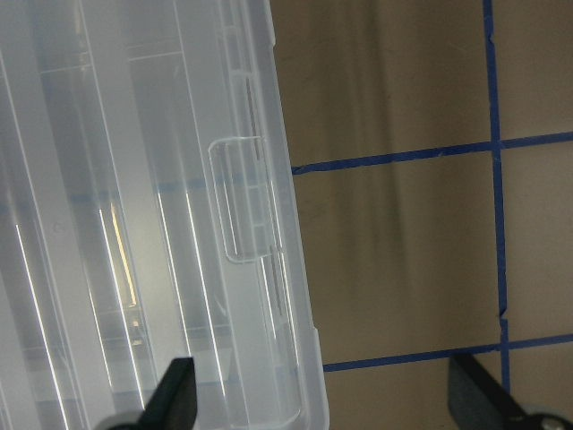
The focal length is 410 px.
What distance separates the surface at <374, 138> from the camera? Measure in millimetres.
457 mm from the camera.
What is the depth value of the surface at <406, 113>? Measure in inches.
The surface at <406, 113> sits about 17.9 in away.
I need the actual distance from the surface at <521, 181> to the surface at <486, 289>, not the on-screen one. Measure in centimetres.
About 13.1 cm.
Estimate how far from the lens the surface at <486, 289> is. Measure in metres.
0.484 m.
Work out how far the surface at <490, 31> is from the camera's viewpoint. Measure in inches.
Close to 17.4 in.
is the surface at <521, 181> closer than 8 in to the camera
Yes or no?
no
